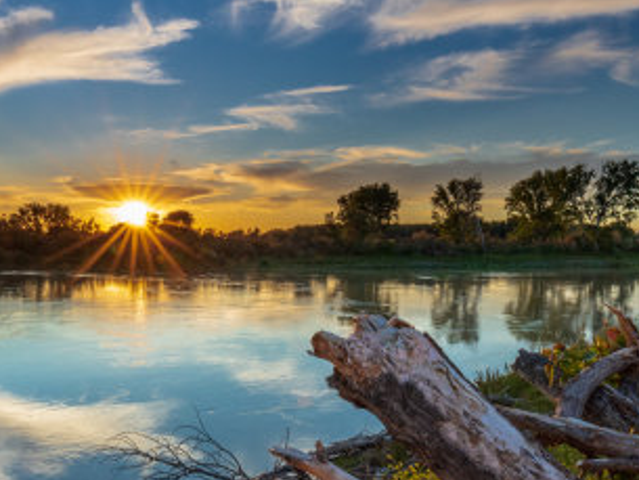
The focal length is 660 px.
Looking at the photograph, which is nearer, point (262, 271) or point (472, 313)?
point (472, 313)

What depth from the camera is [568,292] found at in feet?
128

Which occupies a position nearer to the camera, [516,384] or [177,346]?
[516,384]

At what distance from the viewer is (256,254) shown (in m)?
70.1

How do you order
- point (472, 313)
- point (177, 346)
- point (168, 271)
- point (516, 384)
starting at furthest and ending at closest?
point (168, 271) > point (472, 313) > point (177, 346) > point (516, 384)

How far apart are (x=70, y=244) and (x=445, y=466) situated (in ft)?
224

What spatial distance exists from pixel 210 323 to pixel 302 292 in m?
14.1

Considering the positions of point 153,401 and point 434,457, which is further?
point 153,401

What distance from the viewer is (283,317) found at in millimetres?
26272

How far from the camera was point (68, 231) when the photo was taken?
6876 cm

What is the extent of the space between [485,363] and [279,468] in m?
9.47

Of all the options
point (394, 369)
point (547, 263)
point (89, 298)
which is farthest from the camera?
point (547, 263)

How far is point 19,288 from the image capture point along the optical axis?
127 ft

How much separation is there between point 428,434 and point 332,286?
4017cm

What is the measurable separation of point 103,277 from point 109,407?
38.7 metres

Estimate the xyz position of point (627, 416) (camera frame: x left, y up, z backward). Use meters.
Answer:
(-1.91, -1.10, -4.29)

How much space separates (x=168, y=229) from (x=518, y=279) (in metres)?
37.8

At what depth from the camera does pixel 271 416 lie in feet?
39.6

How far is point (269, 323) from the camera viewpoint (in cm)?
2432

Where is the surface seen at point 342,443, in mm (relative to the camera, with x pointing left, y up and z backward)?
(-316, -2950, -9617)

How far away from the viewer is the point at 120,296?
35.0 metres

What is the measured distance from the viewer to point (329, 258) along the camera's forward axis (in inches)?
2701

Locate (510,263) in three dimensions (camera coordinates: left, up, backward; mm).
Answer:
(-20283, -2519, -72657)
